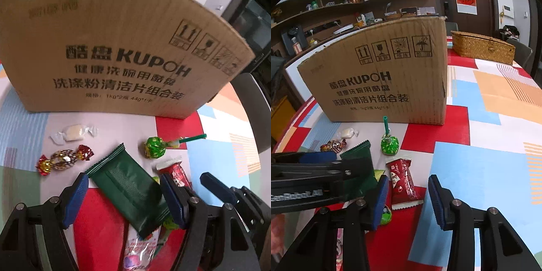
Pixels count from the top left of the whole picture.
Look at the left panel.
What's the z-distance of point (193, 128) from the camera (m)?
approximately 0.200 m

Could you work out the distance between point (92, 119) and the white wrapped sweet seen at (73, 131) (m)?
approximately 0.031 m

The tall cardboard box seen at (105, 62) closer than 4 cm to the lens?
no

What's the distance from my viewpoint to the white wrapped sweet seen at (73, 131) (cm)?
approximately 12.8 cm

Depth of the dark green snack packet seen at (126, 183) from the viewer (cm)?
approximately 11.7 cm

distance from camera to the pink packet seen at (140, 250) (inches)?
approximately 3.7 in

